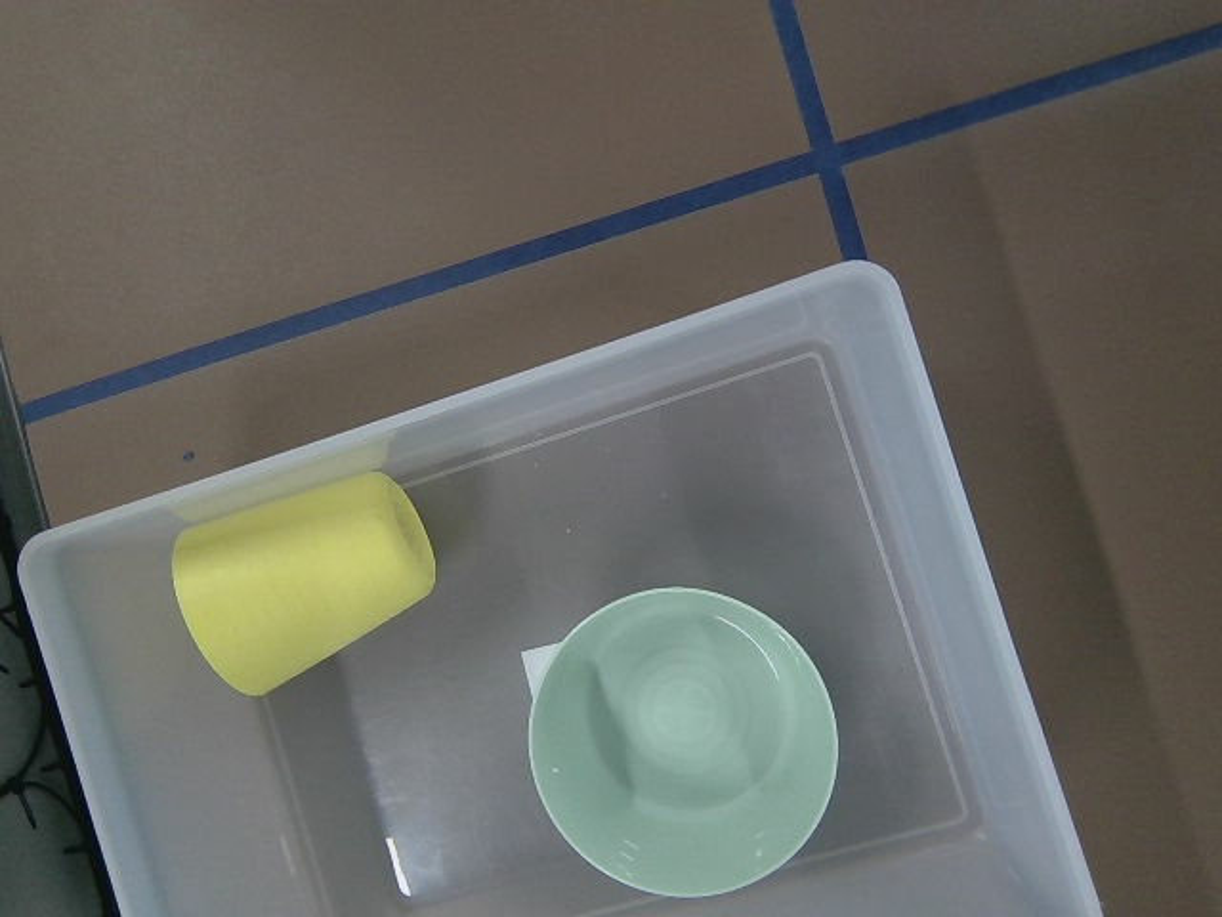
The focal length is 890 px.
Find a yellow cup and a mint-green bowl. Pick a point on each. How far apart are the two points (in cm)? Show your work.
Yellow cup: at (302, 577), depth ~ 34.1 cm
Mint-green bowl: at (682, 738), depth ~ 38.7 cm
Offset across the image ~ 16.8 cm
Depth offset = 38.7 - 34.1 = 4.6 cm
Distance = sqrt(offset across the image**2 + depth offset**2) = sqrt(16.8**2 + 4.6**2) = 17.4 cm
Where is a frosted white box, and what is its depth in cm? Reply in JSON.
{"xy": [573, 381], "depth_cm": 32.1}
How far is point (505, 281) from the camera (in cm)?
40.0
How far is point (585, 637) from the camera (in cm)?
38.0
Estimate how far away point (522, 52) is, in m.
0.40
